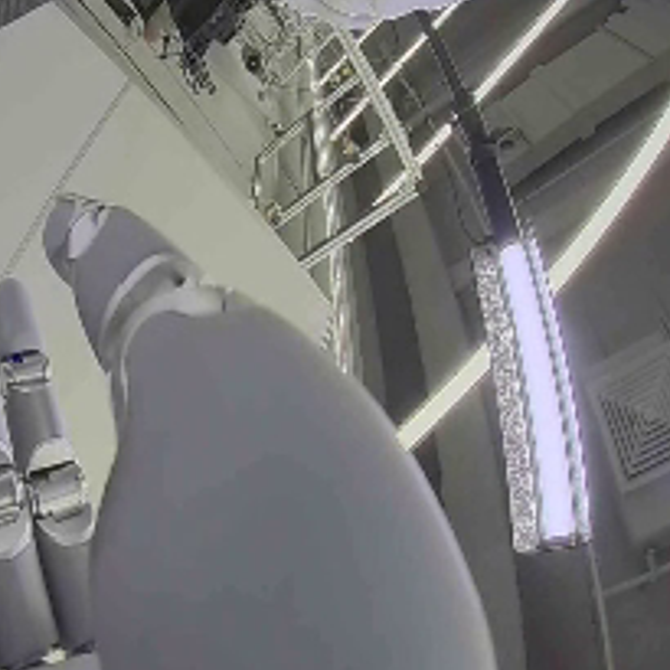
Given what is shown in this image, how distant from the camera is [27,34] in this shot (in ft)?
3.096

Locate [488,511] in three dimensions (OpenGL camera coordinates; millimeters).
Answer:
(861, -710, -2347)

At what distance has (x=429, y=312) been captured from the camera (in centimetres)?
298.1

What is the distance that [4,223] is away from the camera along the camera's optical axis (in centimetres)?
97.5

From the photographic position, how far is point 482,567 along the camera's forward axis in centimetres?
224.5

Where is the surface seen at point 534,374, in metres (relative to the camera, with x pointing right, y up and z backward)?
(0.304, -0.040, -0.669)

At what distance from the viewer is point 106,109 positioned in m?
1.251

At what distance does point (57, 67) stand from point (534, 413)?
1364 mm

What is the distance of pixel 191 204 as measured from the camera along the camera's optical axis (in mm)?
1388

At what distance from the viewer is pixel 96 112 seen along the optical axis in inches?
47.92

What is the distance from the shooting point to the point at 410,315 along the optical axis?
3.066 m

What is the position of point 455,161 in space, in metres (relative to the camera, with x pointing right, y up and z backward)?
(0.917, 0.975, -3.229)

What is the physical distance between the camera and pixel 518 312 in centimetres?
70.3

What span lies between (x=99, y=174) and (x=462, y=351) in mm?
2158
